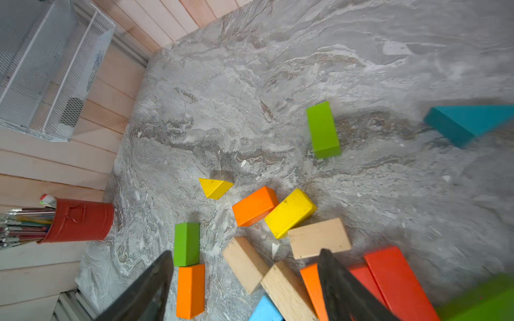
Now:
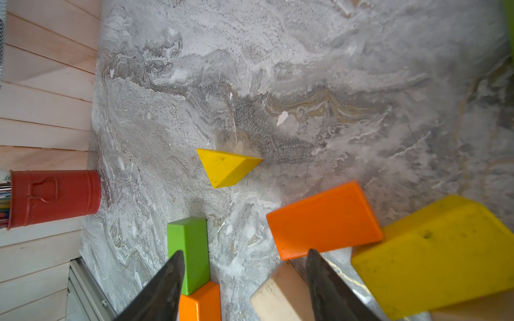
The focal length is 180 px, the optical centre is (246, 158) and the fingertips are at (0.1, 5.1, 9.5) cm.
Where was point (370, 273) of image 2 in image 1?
[270, 221]
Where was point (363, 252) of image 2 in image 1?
[268, 214]
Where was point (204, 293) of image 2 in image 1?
[195, 265]
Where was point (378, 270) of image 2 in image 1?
[272, 218]
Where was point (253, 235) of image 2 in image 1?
[227, 226]
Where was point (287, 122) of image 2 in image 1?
[245, 165]
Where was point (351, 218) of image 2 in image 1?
[263, 200]
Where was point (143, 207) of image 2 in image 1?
[152, 225]
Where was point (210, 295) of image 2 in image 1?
[199, 267]
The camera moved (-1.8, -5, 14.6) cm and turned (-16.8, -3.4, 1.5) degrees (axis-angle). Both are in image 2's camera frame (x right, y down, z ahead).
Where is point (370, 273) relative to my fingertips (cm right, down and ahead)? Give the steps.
Same point in image 1: (270, 221)
Lens distortion: small
Corrected for the turn = (270, 221) rotated by (16.8, 3.4, -1.5) degrees = (280, 165)
Shift in y = 165 − 273 = -108 px
Pixels from centre = 165 − 158 = 7 px
Depth = (focal length × move down − pixels from centre × move ahead) ÷ shift = (180 × (-5) − 7 × 14.6) ÷ (-108) = (-900 − 102.2) ÷ (-108) = -1002.2 ÷ (-108) = 9.3 cm
Right of the camera ≈ 6.4 cm
Down from the camera ≈ 5.5 cm
Offset = (right, down, depth) − fingertips = (6.4, 5.5, 9.3) − (0.1, 5.1, 9.5) = (6.3, 0.4, -0.2) cm
Between the fingers? no
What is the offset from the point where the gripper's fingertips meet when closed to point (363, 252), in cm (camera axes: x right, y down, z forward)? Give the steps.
Same point in image 1: (268, 214)
Lens distortion: small
Corrected for the turn = (268, 214) rotated by (16.8, 3.4, -1.5) degrees = (278, 159)
Shift in y = 159 − 252 = -93 px
Pixels from centre = 159 − 158 = 1 px
Depth = (focal length × move down − pixels from centre × move ahead) ÷ shift = (180 × (-5) − 1 × 14.6) ÷ (-93) = (-900 − 14.6) ÷ (-93) = -914.6 ÷ (-93) = 9.8 cm
Right of the camera ≈ 6.4 cm
Down from the camera ≈ 4.8 cm
Offset = (right, down, depth) − fingertips = (6.4, 4.8, 9.8) − (0.1, 5.1, 9.5) = (6.3, -0.3, 0.3) cm
Between the fingers? no
